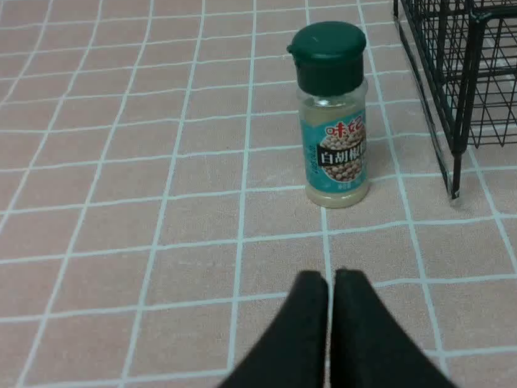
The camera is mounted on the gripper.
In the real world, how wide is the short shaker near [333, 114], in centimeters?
Just about 3.4 cm.
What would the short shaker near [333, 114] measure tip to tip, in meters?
Looks like 0.107 m.
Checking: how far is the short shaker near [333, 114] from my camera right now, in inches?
Close to 11.1 in.
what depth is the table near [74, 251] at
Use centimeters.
It's 31.1 cm away.
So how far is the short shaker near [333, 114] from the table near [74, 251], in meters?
About 0.163 m, straight-line.
